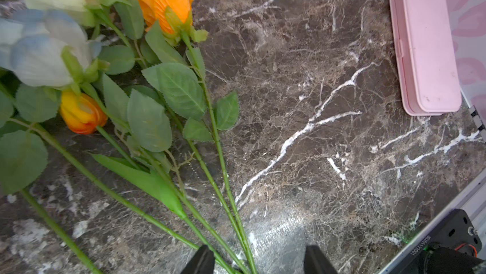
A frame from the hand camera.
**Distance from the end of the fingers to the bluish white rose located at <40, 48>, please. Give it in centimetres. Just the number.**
22.6

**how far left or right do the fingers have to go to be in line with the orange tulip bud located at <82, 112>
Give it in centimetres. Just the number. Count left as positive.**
17.3

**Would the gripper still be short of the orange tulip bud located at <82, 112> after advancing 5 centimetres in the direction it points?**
yes

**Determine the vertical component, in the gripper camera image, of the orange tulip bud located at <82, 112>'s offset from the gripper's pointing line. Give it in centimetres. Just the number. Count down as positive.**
-3.0

